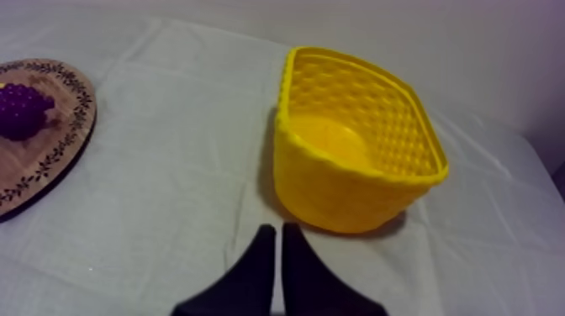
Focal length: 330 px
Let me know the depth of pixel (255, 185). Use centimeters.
~35.2 centimeters
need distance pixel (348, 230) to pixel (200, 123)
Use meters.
~0.217 meters
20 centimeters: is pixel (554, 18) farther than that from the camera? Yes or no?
yes
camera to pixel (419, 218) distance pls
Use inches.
~15.3 inches
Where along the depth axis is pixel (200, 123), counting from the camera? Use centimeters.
~39.2 centimeters
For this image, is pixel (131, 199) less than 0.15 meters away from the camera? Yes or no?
no
